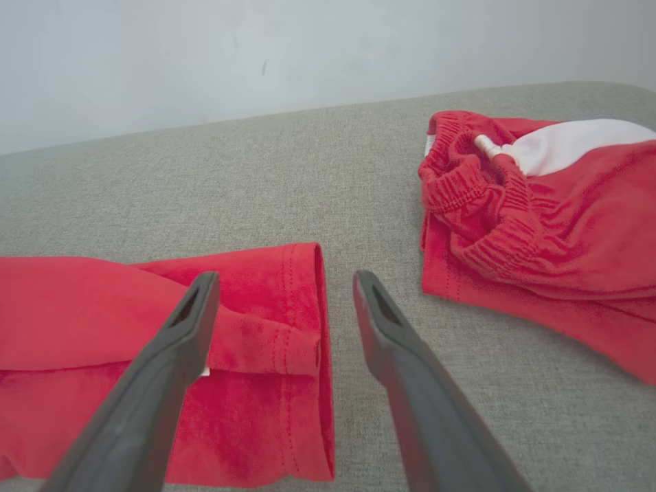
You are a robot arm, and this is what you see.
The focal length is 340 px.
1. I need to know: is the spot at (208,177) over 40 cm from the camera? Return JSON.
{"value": false}
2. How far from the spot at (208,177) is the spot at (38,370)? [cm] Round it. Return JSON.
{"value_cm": 18}
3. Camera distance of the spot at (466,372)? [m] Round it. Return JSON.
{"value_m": 0.16}
